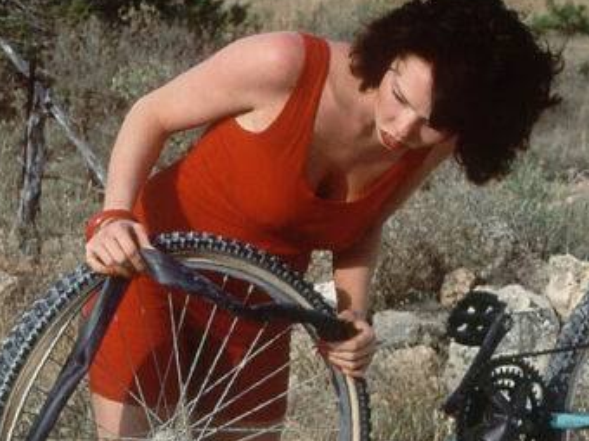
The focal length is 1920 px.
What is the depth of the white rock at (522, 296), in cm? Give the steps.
Opposite edges: (493, 290), (552, 308)
Actual span ≈ 26.4 cm
Span in the image = √((552 - 493)² + (308 - 290)²) = 62 px
Depth = focal length × actual span / span in the image = 1920 × 26.4 / 62 = 817.5 cm
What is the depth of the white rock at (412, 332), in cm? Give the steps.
Opposite edges: (375, 332), (442, 323)
Actual span ≈ 29.4 cm
Span in the image = √((442 - 375)² + (332 - 323)²) = 68 px
Depth = focal length × actual span / span in the image = 1920 × 29.4 / 68 = 830.1 cm
